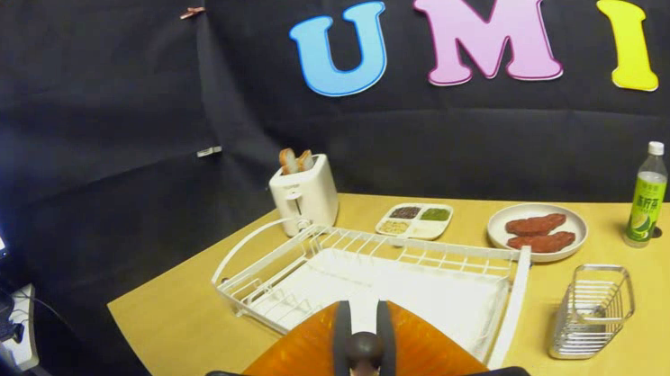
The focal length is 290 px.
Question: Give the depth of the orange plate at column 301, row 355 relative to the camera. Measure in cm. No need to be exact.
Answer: 9 cm

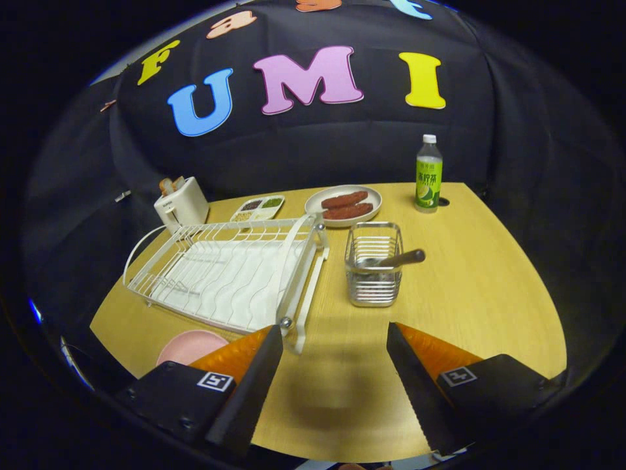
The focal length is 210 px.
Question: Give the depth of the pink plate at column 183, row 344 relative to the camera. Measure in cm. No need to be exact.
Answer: 26 cm

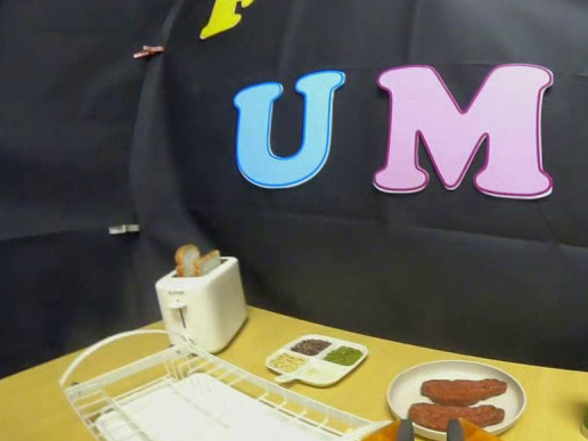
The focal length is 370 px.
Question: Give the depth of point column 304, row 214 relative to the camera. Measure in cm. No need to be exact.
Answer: 85 cm

